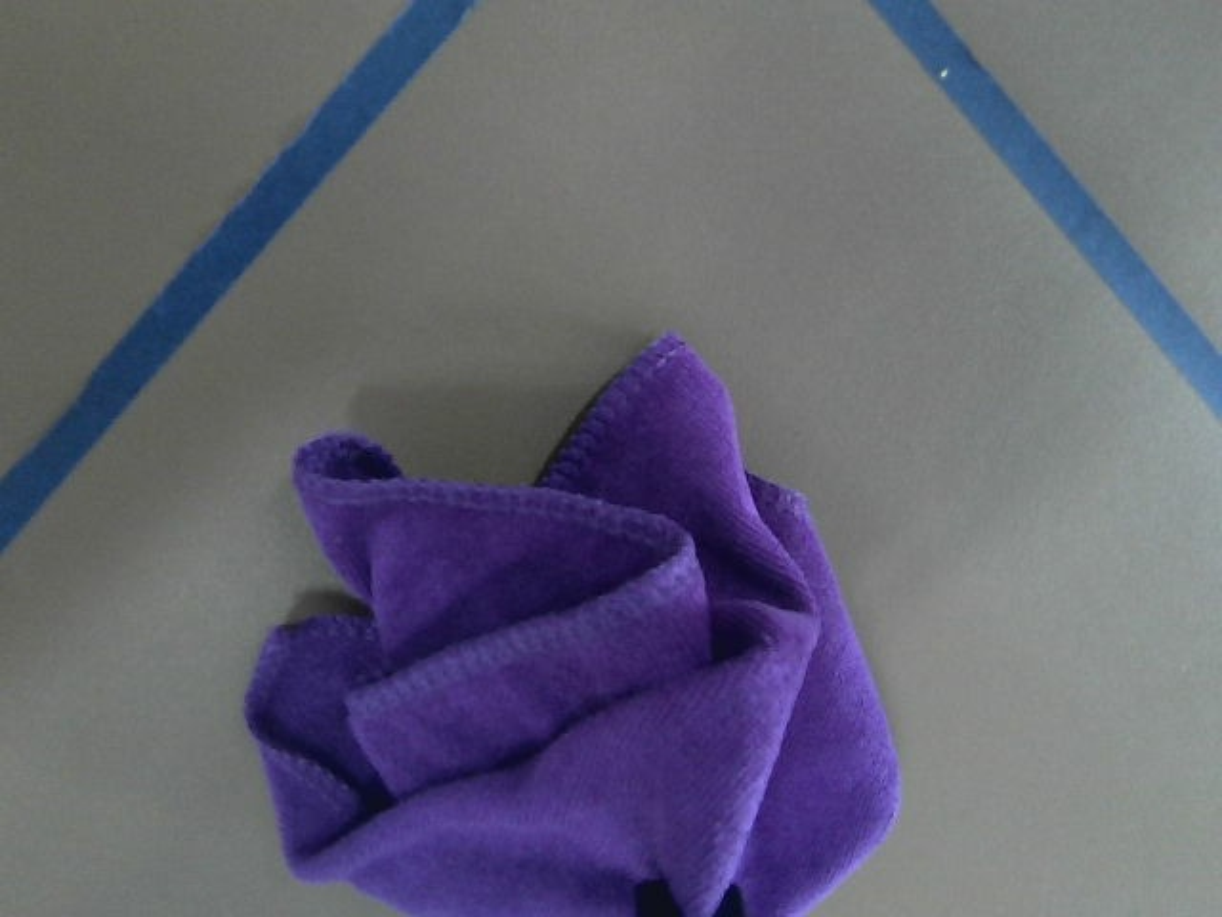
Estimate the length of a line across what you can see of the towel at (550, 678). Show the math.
Real span ~ 13.5 cm
Edges: (264, 763), (839, 594)
Apparent span = sqrt((839 - 264)**2 + (763 - 594)**2) = 599 px
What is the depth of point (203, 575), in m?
0.204
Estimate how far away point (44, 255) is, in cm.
18.6
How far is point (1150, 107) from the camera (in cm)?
20.9
